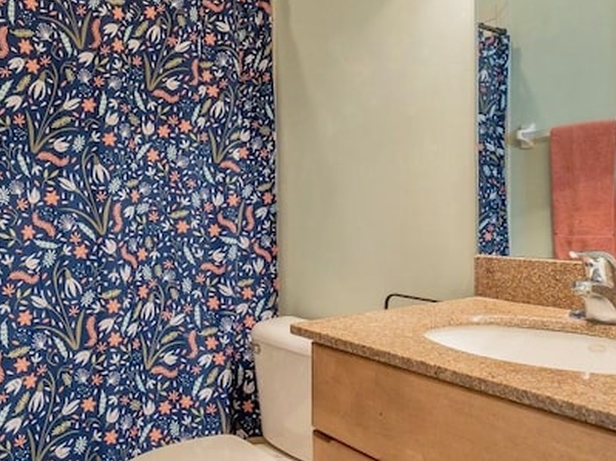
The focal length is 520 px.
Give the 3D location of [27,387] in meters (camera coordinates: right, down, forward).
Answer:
(-0.75, 0.42, 1.34)

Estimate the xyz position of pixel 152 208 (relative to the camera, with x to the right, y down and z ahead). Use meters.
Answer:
(-0.47, -0.07, 1.53)

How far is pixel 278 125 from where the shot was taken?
1835 millimetres

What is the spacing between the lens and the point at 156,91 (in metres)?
1.54

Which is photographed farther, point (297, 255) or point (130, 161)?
point (297, 255)

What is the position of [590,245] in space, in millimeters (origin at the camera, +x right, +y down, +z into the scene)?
(567, 31, 1112)

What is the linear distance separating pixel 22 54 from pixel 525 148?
1282 mm

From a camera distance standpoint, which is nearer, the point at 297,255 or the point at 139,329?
the point at 139,329

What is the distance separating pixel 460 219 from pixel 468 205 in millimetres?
39

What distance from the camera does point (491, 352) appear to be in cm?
102

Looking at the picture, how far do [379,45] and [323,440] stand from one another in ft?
3.46

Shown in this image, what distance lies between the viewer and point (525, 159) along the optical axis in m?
1.25

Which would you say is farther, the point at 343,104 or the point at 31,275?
the point at 343,104

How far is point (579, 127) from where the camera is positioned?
115cm

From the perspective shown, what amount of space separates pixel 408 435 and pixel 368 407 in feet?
0.27

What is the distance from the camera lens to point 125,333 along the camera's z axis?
1488 millimetres

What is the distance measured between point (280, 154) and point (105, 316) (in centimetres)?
80

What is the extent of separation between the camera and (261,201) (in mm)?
1775

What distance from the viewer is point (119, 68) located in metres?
1.47

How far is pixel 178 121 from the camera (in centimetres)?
158

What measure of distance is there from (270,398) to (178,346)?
1.06ft
